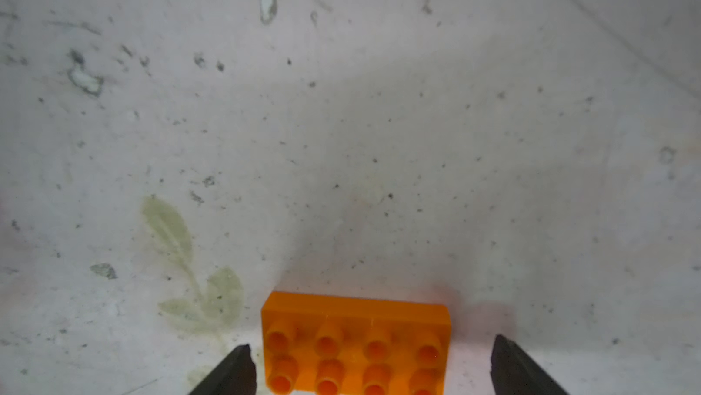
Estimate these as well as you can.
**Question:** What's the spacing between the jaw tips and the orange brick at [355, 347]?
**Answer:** 7 mm

